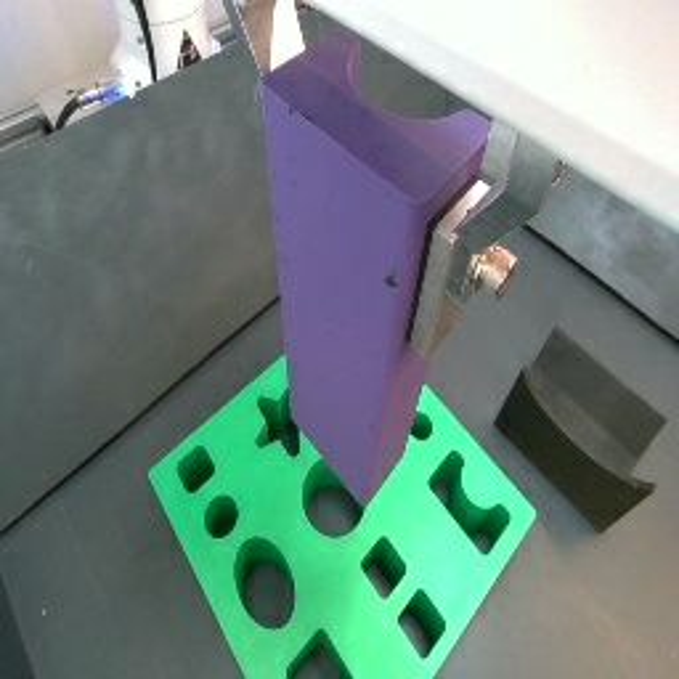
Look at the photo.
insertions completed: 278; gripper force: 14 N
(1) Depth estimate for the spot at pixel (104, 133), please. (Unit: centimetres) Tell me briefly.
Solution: The depth is 35.1 centimeters.
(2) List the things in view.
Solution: Gripper, purple block, green board with holes, dark curved block, grey surfaces, white machine
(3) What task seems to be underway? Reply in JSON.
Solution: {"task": "shape insertion", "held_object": "purple notched block", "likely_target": "matching hole in the green board"}
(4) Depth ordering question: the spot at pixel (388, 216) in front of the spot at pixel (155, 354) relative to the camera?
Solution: Yes.
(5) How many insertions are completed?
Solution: 278 insertions
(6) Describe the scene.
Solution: A gripper holds a long purple block with a curved notch at its end, above a green board with cut-out holes of various shapes. A dark block with a curved recess lies on the grey surface to the right. Part of a white machine with a cable is visible in the background at the upper left.
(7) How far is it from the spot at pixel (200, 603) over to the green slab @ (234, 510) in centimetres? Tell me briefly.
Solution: Approximately 6.3 centimeters.
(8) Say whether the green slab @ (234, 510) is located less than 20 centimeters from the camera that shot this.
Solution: No.
